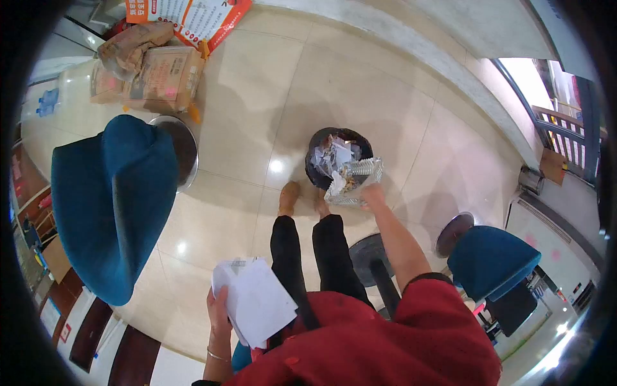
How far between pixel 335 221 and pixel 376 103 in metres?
0.632

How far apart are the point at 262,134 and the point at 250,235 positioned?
0.608 meters

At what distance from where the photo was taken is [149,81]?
599 millimetres

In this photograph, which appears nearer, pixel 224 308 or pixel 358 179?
pixel 224 308

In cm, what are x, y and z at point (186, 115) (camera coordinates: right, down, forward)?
(-64.9, -37.3, 82.2)

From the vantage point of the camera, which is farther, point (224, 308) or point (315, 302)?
point (315, 302)

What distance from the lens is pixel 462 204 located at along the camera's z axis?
1.224 meters

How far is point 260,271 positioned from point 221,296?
0.395 ft

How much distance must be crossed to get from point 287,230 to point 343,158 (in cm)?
40.1

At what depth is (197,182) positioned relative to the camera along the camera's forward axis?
3.474ft

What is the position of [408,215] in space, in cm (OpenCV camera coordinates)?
(65.0, 18.4, 120.7)

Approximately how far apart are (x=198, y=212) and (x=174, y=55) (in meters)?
0.951

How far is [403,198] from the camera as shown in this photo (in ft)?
3.795

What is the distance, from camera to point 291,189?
1033 millimetres

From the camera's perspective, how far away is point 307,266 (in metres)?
0.767

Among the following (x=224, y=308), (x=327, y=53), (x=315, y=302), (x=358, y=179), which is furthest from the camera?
(x=327, y=53)

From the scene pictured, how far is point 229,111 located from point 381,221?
0.870 m

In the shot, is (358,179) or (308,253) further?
(308,253)

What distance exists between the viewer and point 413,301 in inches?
8.62

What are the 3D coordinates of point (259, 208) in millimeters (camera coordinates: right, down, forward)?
(-305, 117, 1110)

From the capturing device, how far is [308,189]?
1.083 m

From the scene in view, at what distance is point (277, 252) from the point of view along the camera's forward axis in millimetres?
756

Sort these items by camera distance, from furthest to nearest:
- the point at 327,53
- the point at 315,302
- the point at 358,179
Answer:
1. the point at 327,53
2. the point at 358,179
3. the point at 315,302
